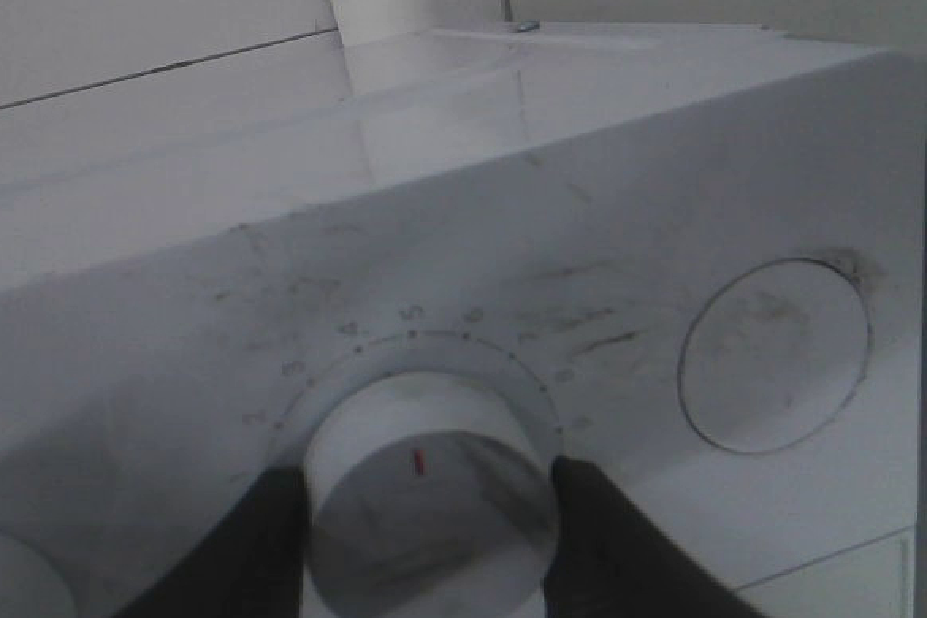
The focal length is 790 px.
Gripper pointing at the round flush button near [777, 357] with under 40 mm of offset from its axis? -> no
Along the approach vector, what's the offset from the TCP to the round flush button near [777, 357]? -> 22 mm
